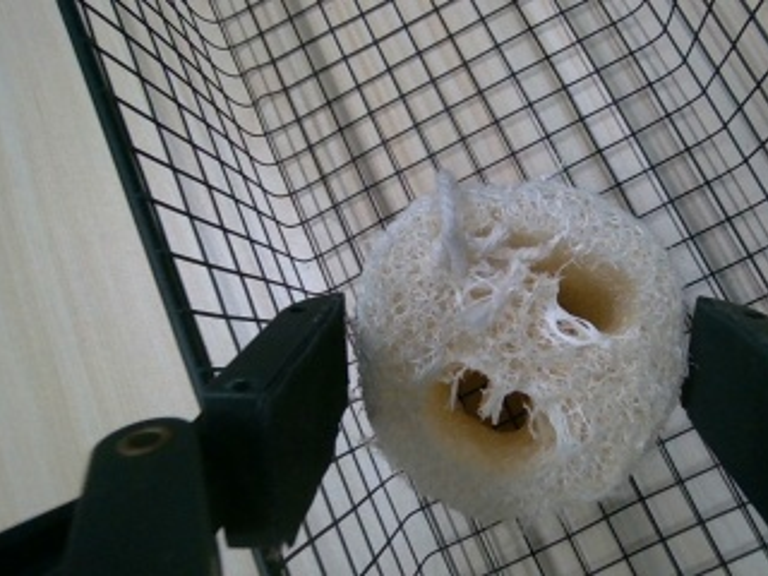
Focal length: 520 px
### 3.1 centimetres: is the pale loofah sponge wider than that?
Yes.

### what depth is the basket at
No need to be exact.
Roughly 20 centimetres.

### Along the viewing direction, how far away is the pale loofah sponge? No need to be exact.
Roughly 8 centimetres.

